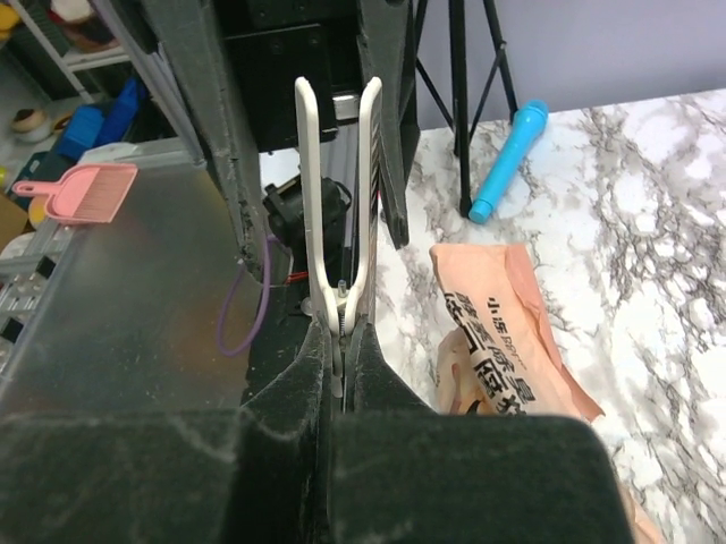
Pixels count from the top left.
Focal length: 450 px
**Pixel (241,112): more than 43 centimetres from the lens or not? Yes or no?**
no

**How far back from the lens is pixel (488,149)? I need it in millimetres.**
700 millimetres

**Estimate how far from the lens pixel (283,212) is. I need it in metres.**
0.505 metres

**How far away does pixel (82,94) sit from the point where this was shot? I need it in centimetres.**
233.8 centimetres

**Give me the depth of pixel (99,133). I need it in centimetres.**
212.1 centimetres

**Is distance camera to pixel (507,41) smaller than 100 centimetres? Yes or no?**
yes

